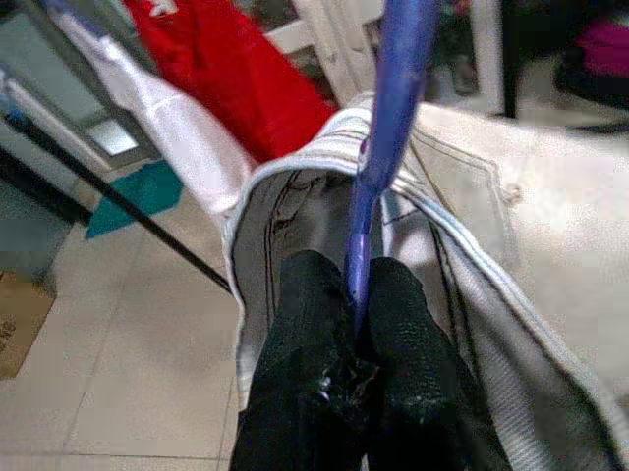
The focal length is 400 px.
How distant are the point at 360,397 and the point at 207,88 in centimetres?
44.8

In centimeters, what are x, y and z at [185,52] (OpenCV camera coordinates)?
(-14.3, -19.8, 44.0)

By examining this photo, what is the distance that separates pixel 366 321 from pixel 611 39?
107.3cm

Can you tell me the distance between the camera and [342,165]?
0.097 meters

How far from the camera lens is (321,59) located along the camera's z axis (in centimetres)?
90.0

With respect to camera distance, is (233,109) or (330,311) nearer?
(330,311)

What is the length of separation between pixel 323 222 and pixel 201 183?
33.5 centimetres

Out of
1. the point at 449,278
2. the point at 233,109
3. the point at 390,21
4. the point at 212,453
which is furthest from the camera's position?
the point at 212,453

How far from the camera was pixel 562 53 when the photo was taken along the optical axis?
971 mm

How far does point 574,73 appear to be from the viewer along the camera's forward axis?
0.923 meters

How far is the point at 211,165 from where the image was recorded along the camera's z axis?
1.477ft

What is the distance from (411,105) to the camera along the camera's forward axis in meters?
0.061

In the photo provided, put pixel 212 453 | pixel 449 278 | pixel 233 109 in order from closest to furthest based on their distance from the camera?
pixel 449 278
pixel 233 109
pixel 212 453

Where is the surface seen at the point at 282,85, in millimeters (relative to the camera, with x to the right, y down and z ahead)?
(-34, -155, 426)

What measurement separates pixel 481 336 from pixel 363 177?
0.053 m

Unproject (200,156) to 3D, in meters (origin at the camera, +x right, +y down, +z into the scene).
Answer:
(-0.128, -0.083, 0.444)

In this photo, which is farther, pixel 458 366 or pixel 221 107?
pixel 221 107

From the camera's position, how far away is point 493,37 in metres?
0.861

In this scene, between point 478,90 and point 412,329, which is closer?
point 412,329

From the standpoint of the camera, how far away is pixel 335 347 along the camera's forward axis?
61 mm

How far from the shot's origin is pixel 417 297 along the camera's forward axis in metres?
0.073

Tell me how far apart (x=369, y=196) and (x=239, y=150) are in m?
0.426

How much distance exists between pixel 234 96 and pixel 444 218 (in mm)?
391
